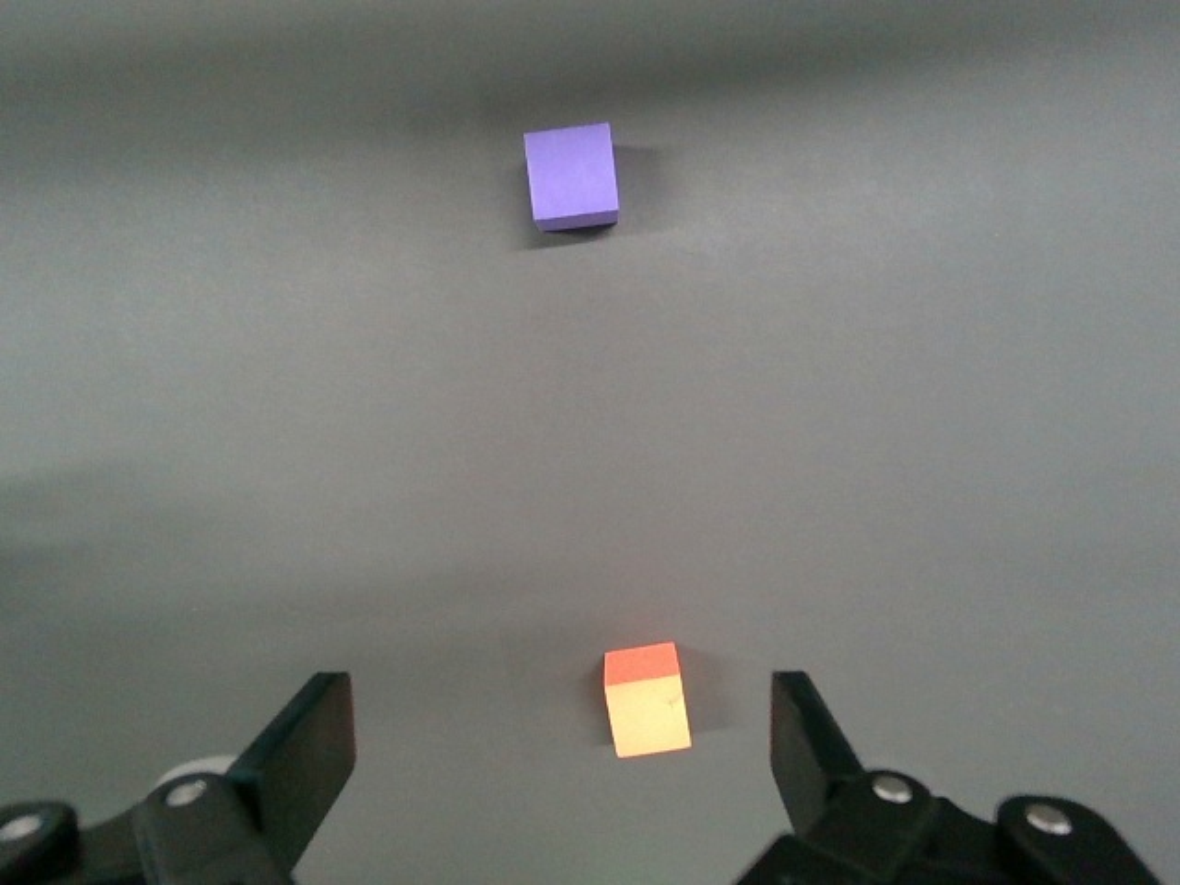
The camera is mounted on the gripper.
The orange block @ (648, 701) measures 2.6 inches across.
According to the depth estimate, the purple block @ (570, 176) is 20.2 inches from the camera.
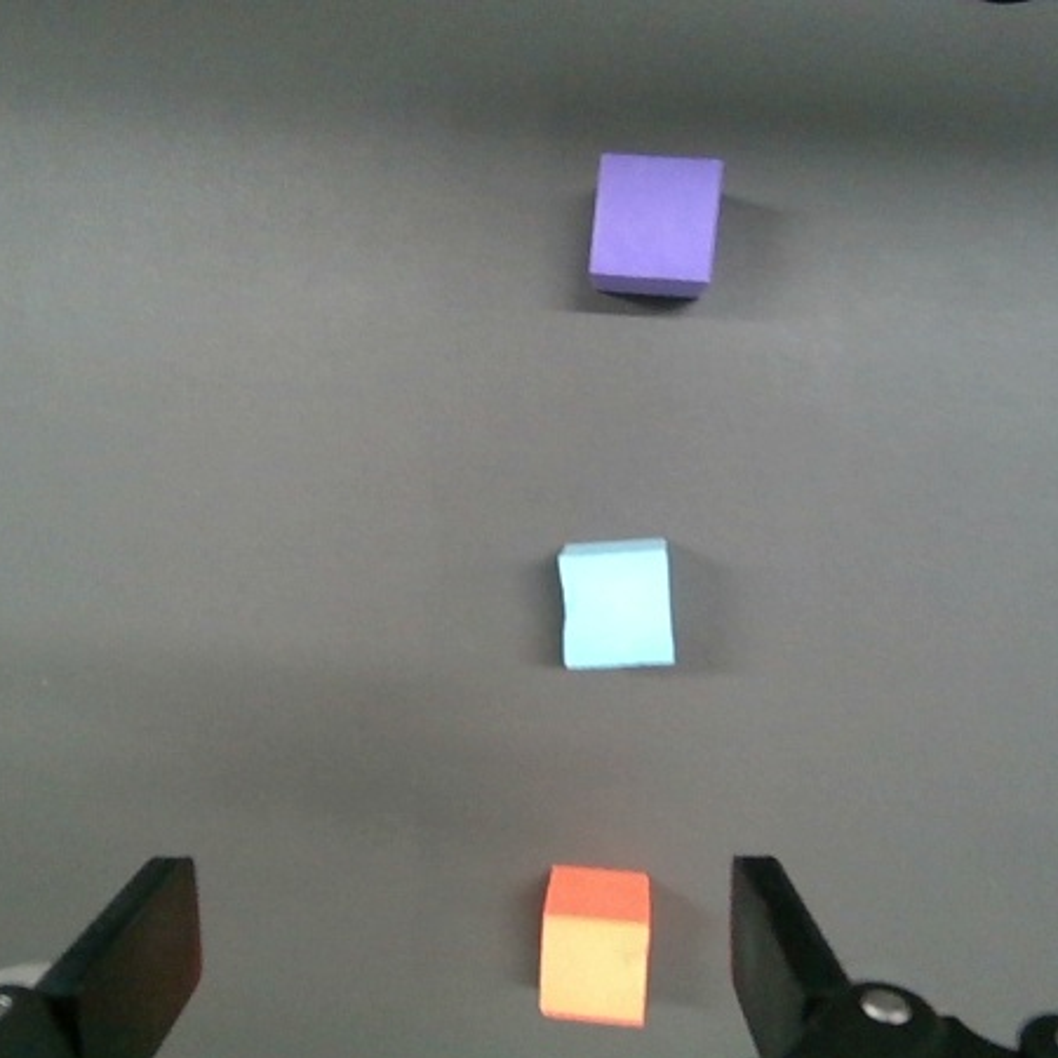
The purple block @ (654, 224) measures 2.5 inches across.
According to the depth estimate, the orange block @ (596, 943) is 20.9 inches from the camera.
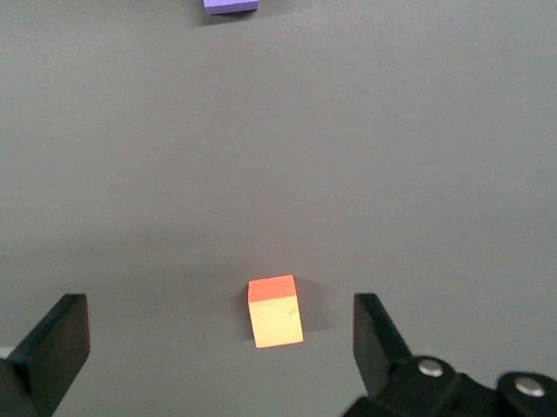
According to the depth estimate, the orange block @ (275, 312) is 22.4 inches from the camera.
